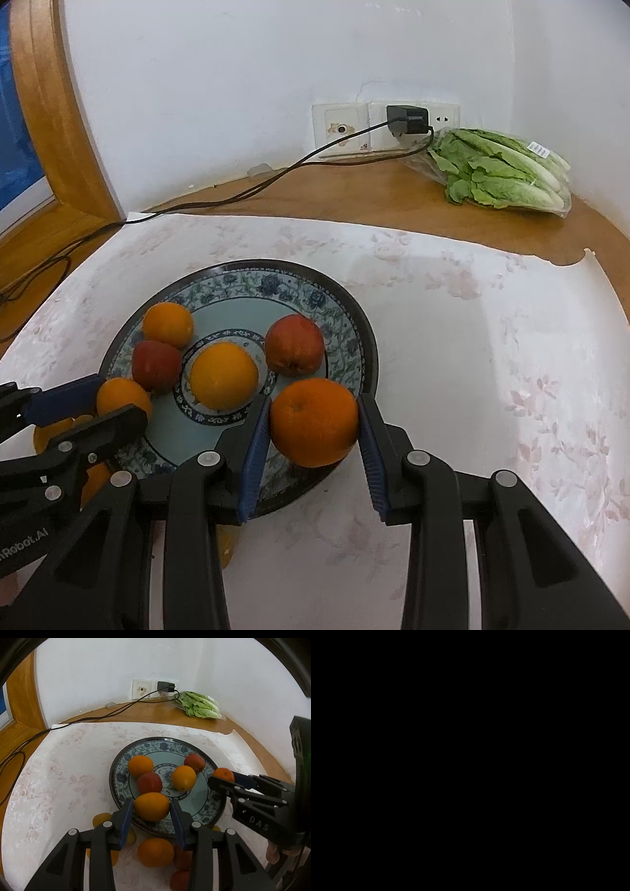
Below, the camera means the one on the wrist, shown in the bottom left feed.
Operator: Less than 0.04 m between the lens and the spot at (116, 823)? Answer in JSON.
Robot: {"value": false}
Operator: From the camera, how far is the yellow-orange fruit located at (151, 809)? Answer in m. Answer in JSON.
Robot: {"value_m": 0.113}
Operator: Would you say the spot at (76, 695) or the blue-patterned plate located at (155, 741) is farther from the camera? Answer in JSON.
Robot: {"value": "spot at (76, 695)"}
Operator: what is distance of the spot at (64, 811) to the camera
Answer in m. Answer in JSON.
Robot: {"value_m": 0.123}
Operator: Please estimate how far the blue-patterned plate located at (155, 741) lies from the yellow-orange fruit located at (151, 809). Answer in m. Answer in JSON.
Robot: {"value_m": 0.139}
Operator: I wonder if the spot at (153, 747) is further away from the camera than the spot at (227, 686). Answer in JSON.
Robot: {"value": false}
